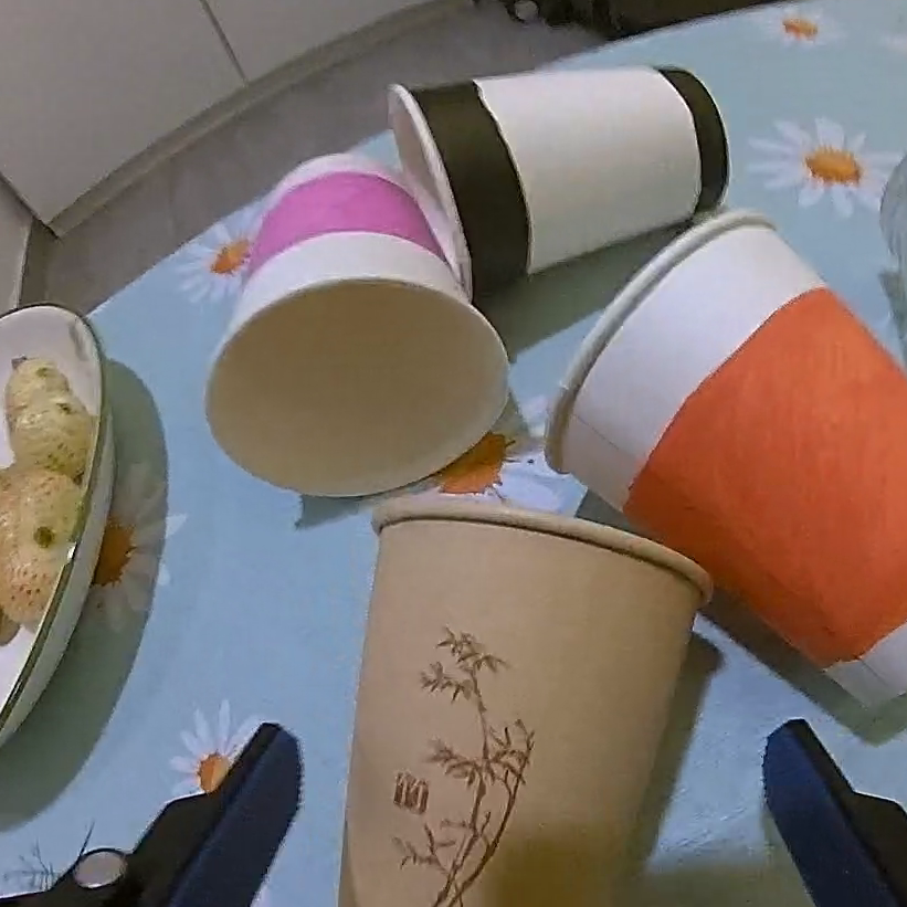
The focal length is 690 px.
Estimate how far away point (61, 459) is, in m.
0.186
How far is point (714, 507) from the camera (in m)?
0.128
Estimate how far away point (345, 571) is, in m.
0.189
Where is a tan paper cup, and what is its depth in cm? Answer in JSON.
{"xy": [525, 643], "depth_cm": 10.7}
